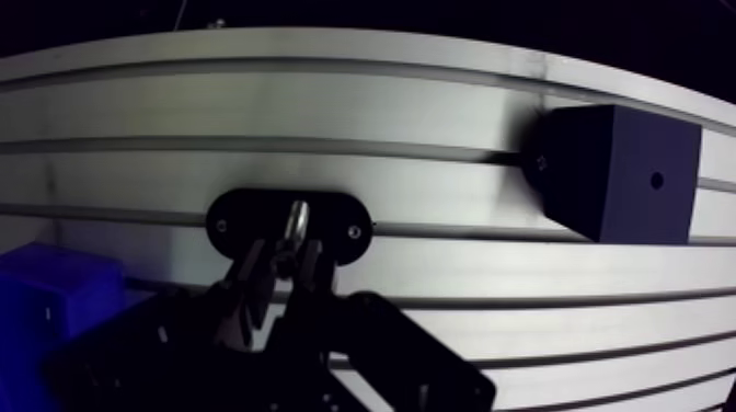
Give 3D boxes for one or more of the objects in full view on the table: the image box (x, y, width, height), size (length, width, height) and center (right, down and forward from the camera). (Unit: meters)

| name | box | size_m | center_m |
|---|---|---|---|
| black box | [522, 105, 179, 139] | [0.096, 0.072, 0.071] | [0.149, -0.023, 0.228] |

